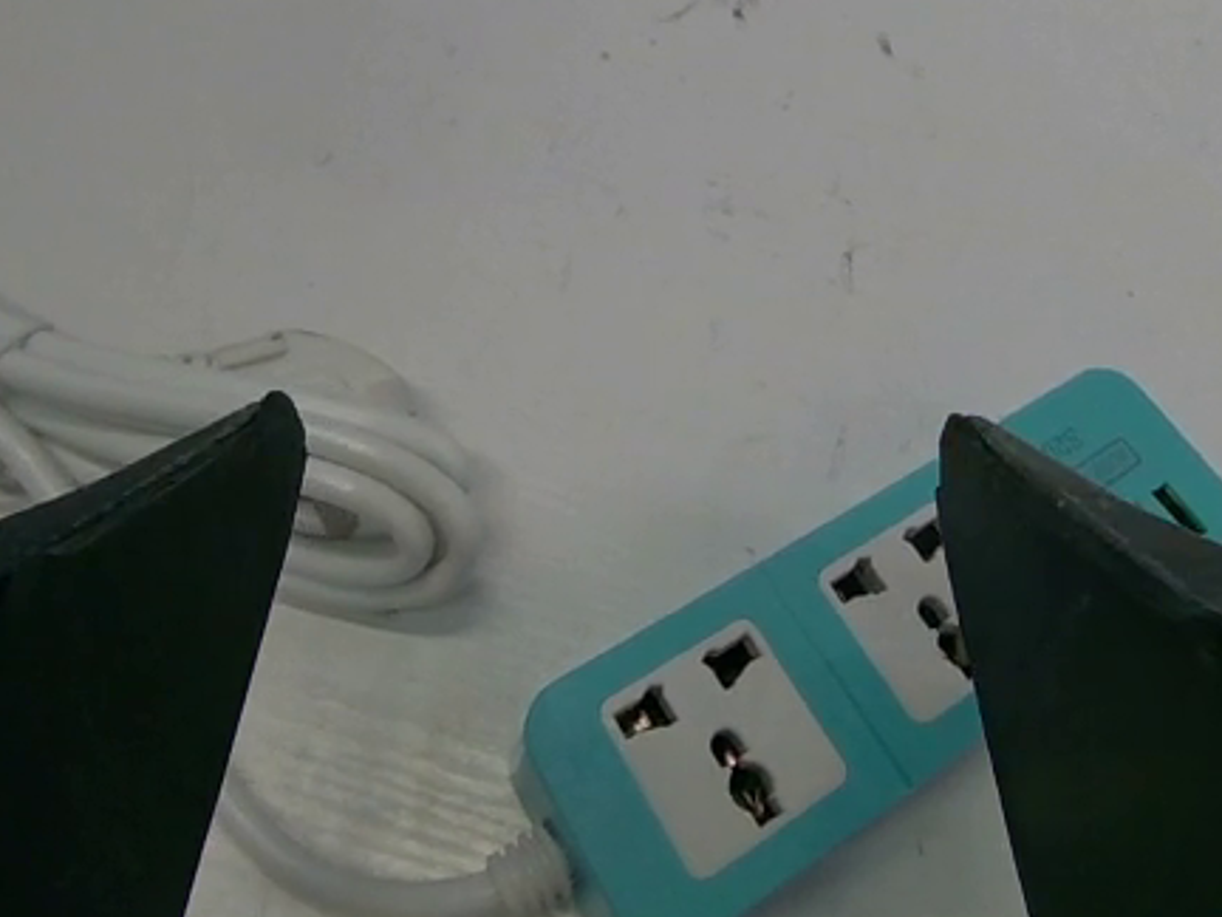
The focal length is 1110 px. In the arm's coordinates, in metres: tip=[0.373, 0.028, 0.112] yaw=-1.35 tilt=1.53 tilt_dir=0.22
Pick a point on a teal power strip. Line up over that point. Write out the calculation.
Teal power strip: at (717, 751)
Spot straight below the gripper: (557, 679)
Error right in the picture ~ 0.028 m
Error up in the picture ~ -0.021 m
Picture right, in the arm's axes = (cos(yaw), sin(yaw)) = (cos(-1.35), sin(-1.35)) = (0.219, -0.976)
Picture up, in the arm's axes = (-sin(yaw), cos(yaw)) = (0.976, 0.219)
Move = error right * picture right + error up * picture up = 0.028 * (0.219, -0.976) + (-0.021) * (0.976, 0.219) = (-0.014, -0.032) m
Goal = tip + move = (0.373, 0.028) + (-0.014, -0.032) = (0.359, -0.004) m
Distance to move = sqrt((-0.014)**2 + (-0.032)**2) = 0.035 m
Lined up to begin with (within 0.02 m)? 0.035 >= 0.02, so no
